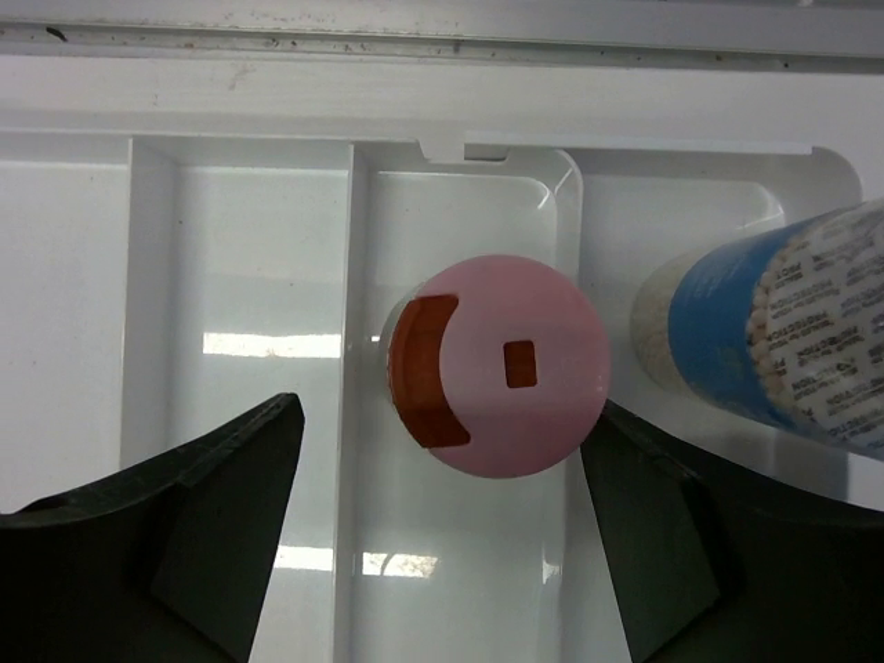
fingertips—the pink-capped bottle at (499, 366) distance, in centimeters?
3.9
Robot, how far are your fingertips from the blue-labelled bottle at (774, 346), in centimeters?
8.3
